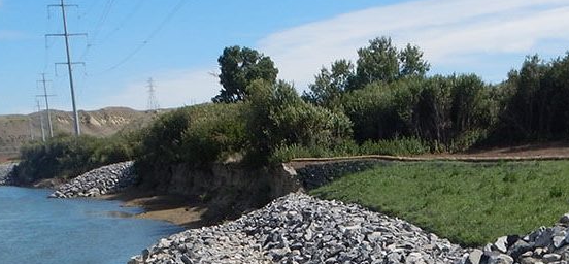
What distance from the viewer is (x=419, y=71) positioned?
2096 inches

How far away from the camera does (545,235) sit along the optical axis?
9.77 m

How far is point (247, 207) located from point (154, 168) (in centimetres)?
2045

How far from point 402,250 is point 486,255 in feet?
10.9

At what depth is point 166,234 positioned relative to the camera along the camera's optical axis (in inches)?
1160

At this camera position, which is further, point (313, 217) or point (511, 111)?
point (511, 111)

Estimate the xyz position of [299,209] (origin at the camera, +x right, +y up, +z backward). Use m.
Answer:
(0.41, -2.11, -22.39)

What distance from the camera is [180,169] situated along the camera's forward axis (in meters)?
45.4

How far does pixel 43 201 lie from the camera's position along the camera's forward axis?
51.8 meters

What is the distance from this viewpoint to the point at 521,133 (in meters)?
29.5

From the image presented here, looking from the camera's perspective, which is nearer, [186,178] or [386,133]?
[386,133]

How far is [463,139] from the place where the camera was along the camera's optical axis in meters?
31.1

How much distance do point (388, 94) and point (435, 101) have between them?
270 centimetres

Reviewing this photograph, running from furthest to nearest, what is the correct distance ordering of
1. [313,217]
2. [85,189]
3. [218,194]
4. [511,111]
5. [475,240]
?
[85,189], [218,194], [511,111], [313,217], [475,240]

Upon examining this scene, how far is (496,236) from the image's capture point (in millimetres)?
12101

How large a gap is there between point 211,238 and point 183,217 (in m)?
13.0

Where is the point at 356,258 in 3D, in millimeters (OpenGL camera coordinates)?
(1235, -2176, -14108)

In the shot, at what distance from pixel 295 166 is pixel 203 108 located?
62.3ft

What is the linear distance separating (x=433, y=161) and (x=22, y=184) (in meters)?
63.3

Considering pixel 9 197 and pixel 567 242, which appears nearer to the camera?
pixel 567 242

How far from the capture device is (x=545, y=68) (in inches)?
1150

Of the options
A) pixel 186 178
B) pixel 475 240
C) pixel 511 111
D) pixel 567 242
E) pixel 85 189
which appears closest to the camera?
pixel 567 242

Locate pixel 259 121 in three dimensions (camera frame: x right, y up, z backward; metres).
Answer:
(-1.01, 0.44, -33.78)
